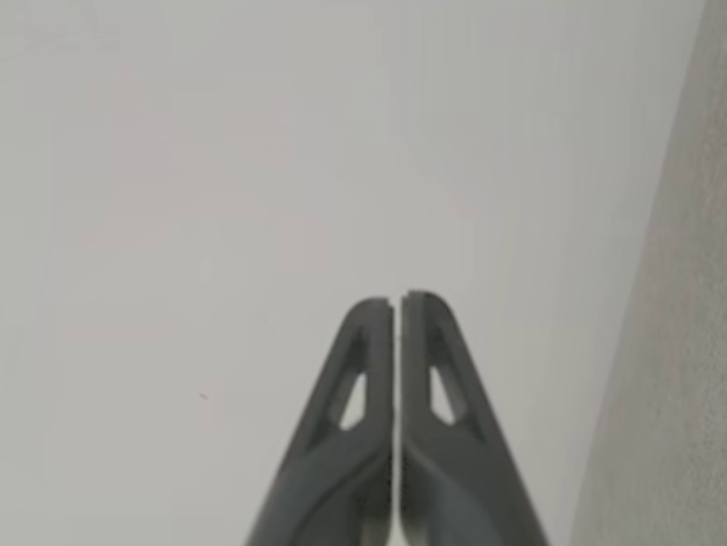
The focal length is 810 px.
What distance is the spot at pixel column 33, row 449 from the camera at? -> 69.8 cm
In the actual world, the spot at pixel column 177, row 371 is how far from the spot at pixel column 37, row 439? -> 14.2 cm
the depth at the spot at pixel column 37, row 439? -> 69.3 cm
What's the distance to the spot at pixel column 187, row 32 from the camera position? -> 51.7 cm
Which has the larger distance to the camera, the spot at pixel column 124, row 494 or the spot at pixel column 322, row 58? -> the spot at pixel column 124, row 494
